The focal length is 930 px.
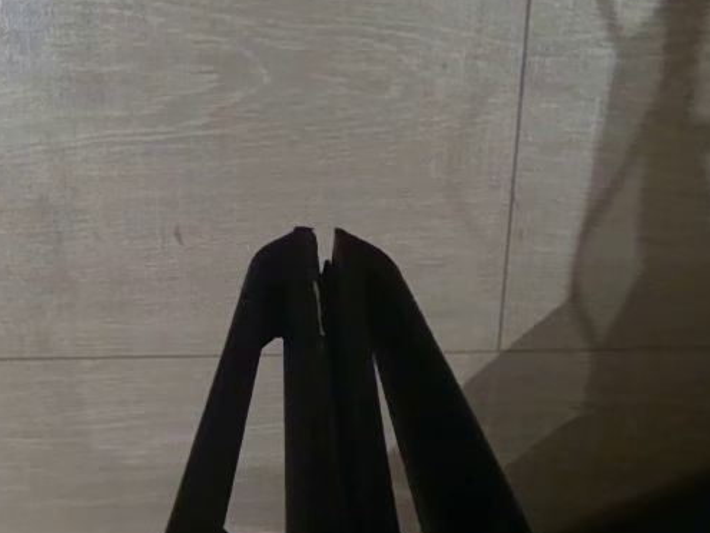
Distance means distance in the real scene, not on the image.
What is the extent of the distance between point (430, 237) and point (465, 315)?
46 millimetres

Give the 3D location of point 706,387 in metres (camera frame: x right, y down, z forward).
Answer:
(0.179, 0.063, 0.503)

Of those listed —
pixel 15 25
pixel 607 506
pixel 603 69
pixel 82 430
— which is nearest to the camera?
pixel 15 25

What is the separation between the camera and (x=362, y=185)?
44.5cm

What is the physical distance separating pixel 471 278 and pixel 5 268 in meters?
0.23

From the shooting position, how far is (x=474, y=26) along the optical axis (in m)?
0.42

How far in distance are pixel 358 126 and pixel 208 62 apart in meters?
0.07

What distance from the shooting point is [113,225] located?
1.441 feet

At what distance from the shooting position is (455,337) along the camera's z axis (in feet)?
1.57

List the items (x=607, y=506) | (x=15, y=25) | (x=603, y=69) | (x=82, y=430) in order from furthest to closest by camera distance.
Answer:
(x=607, y=506)
(x=82, y=430)
(x=603, y=69)
(x=15, y=25)

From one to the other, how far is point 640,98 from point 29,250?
29.4cm

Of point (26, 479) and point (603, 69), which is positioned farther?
point (26, 479)

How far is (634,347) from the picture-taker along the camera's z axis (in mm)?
490

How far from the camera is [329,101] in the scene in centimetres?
42.9

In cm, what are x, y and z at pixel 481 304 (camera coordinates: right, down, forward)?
(6.1, 1.9, 47.3)

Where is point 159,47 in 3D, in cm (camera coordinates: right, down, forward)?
(-8.8, -9.7, 41.3)

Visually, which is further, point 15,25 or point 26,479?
point 26,479

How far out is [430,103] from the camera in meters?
0.43

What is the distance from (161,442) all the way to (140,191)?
13.8 centimetres

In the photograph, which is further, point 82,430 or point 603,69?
point 82,430

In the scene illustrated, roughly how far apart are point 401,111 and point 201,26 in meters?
0.10

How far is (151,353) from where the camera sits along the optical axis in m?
0.46

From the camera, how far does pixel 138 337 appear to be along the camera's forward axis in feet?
1.51
